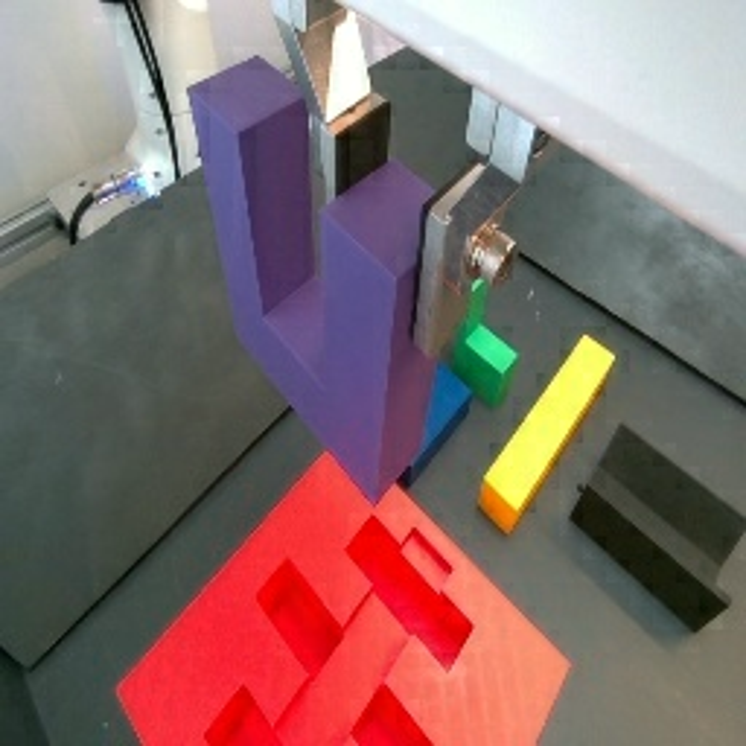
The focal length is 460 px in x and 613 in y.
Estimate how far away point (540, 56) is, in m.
0.068
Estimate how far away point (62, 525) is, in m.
0.382
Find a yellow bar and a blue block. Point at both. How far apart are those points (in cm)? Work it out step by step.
Yellow bar: pixel (517, 476), depth ≈ 42.3 cm
Blue block: pixel (450, 400), depth ≈ 47.6 cm
Difference across the image ≈ 7.3 cm
Depth difference = 47.6 - 42.3 = 5.3 cm
Total distance = √(difference across the image² + depth difference²) = √(7.3² + 5.3²) = 9.0 cm
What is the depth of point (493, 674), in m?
0.323
